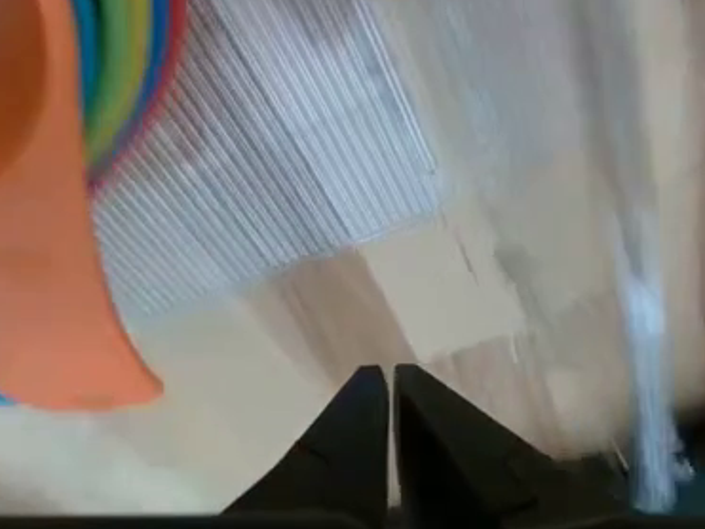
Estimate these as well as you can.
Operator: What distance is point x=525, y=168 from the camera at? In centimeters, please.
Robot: 18
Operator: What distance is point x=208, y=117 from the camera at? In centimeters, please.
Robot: 16
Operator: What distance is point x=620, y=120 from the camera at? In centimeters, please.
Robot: 17
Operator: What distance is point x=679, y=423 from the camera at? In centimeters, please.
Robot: 29
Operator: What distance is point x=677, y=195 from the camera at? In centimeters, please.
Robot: 19
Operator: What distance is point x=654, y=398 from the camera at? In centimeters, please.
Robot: 27
